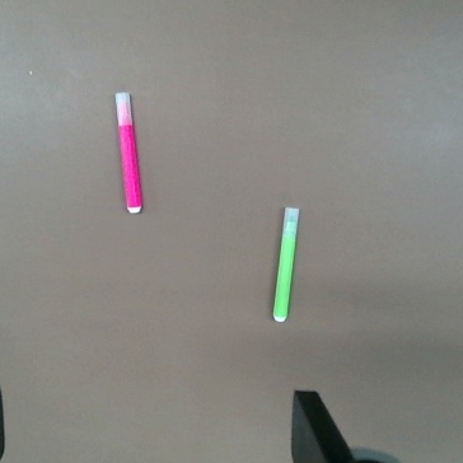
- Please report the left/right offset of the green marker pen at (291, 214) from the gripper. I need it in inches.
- 5.3 inches to the right.
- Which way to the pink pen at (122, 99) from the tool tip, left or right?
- Left.
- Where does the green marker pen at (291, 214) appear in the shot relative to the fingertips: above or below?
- Above.
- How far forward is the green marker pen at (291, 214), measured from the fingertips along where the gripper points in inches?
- Around 15.6 inches.
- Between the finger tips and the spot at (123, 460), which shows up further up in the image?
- The finger tips.
